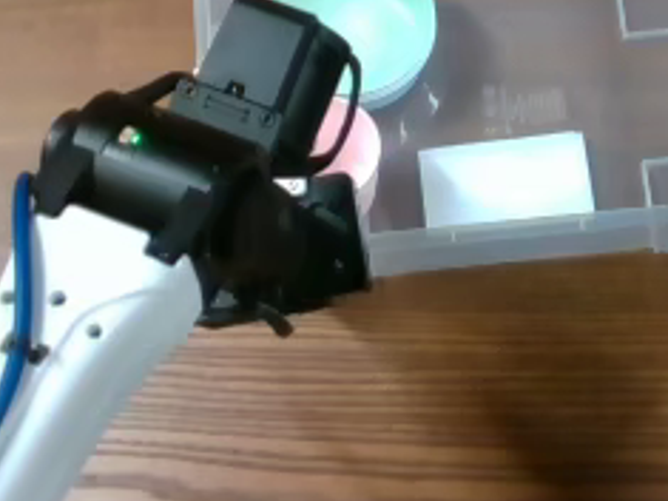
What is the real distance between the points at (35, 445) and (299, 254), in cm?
22.0
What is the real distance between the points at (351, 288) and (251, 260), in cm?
13.3
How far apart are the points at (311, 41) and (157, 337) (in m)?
0.16
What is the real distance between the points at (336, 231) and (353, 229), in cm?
0.9
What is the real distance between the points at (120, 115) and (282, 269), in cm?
14.5
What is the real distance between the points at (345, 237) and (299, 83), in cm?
11.3
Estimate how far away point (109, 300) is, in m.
0.47
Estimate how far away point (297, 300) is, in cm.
67.1
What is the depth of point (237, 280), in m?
0.60
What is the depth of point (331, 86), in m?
0.60
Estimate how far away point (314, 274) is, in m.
0.67
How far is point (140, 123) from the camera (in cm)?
50.7
